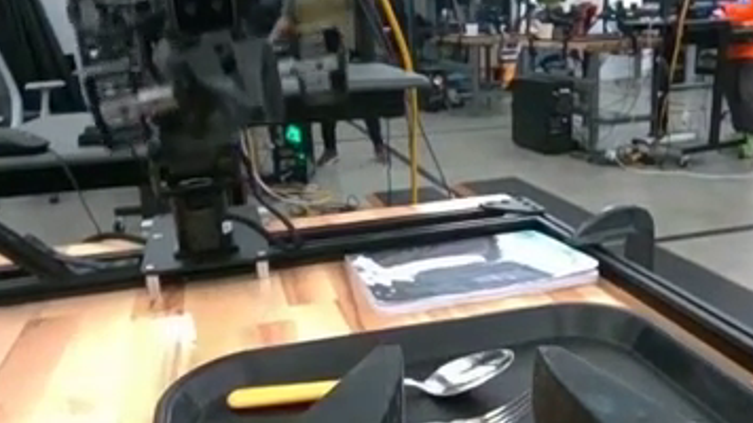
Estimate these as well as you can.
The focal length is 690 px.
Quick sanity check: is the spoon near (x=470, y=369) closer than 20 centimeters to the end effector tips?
Nope
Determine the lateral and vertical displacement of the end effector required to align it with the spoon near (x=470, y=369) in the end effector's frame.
Right: 3.1 centimeters, down: 19.1 centimeters
